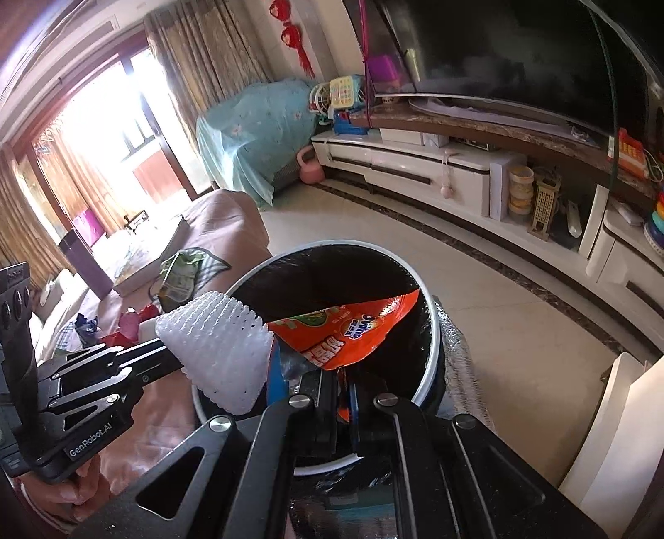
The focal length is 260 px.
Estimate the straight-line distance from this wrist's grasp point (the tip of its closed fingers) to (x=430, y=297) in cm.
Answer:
7.7

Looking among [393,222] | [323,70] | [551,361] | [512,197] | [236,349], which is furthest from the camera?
[323,70]

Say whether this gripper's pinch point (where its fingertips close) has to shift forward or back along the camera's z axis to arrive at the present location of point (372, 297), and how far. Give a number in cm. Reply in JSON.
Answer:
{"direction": "forward", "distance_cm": 11.7}

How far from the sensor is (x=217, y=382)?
0.129 metres

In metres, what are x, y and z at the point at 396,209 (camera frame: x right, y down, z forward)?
(0.278, -0.358, 1.155)

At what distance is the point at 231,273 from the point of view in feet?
1.030

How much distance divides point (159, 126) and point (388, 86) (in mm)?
2098

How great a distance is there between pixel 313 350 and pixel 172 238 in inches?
17.78

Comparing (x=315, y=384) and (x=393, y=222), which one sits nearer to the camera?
(x=315, y=384)

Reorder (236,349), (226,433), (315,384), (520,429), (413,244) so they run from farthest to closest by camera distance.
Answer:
(413,244) > (520,429) > (236,349) > (315,384) > (226,433)

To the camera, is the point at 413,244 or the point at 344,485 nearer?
the point at 344,485

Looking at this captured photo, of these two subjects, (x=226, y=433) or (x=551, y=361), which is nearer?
(x=226, y=433)

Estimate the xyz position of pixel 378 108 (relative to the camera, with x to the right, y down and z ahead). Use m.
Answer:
(0.197, -0.855, 1.011)

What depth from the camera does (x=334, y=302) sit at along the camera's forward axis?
0.274m

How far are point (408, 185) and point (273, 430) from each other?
111.2cm

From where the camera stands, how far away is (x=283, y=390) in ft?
0.389

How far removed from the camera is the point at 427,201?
98.0cm

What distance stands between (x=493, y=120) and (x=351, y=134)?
0.815m

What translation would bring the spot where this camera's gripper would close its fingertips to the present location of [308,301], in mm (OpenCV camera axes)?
(-32, -18, 145)

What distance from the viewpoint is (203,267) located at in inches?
12.93

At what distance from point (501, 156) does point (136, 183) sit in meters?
4.005

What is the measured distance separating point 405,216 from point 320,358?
1.092 m

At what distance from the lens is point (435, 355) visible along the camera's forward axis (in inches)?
5.39

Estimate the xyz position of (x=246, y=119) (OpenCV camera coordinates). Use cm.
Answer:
(-61.9, -112.5, 139.2)

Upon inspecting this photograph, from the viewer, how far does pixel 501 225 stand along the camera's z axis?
0.740 m

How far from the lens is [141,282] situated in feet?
1.246

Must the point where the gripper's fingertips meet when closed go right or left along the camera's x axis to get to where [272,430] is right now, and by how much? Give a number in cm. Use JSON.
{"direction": "left", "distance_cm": 2.0}
